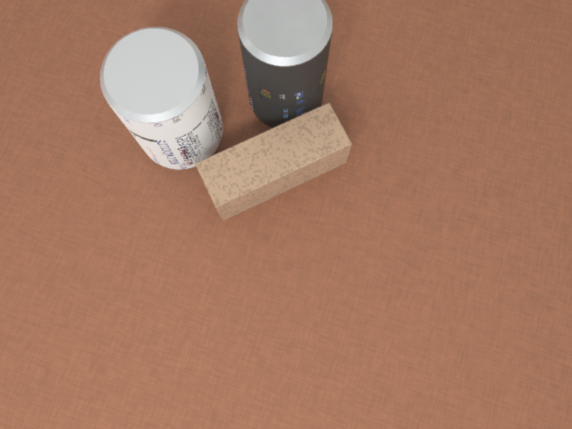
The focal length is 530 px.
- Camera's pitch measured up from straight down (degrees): 13
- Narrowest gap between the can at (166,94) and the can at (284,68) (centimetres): 3
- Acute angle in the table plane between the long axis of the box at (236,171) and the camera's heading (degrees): 66
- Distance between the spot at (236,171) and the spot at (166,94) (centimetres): 8
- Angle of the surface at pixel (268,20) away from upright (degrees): 90
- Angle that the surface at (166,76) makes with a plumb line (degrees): 90
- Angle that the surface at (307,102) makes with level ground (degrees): 90
